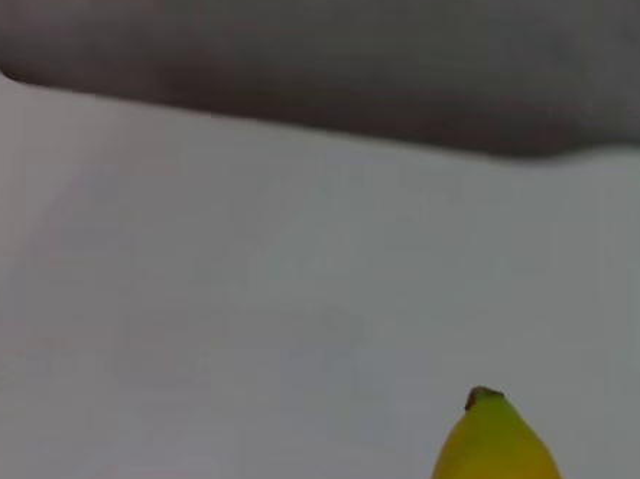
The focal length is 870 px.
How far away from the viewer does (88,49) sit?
554 millimetres

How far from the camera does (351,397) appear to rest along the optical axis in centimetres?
35.3

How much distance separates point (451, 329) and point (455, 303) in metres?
0.015

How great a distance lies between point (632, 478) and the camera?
1.055 feet

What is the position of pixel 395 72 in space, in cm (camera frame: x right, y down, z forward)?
(4.1, -9.2, 48.1)

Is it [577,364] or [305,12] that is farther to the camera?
[305,12]

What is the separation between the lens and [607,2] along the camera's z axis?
0.412 m

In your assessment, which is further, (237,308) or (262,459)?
(237,308)

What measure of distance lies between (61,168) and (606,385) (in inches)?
11.68

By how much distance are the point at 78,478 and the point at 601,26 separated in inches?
12.19

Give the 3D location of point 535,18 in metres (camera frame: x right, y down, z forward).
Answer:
(0.105, -0.108, 0.430)

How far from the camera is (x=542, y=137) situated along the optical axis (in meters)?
0.474

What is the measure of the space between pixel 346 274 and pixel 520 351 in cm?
8.5

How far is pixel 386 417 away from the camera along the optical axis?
13.61 inches

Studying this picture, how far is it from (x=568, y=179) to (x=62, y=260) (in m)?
0.247

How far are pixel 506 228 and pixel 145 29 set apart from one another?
25.5 centimetres

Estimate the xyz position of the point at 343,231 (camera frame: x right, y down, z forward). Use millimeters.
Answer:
(11, -4, 419)

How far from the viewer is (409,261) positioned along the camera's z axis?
40.2cm

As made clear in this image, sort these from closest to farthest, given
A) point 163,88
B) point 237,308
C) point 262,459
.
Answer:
point 262,459 < point 237,308 < point 163,88

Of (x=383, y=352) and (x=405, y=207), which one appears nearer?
(x=383, y=352)

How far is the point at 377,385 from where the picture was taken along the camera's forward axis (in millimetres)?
356

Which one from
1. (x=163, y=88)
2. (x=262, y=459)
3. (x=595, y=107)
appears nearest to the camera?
(x=262, y=459)

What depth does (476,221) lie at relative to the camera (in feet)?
1.361
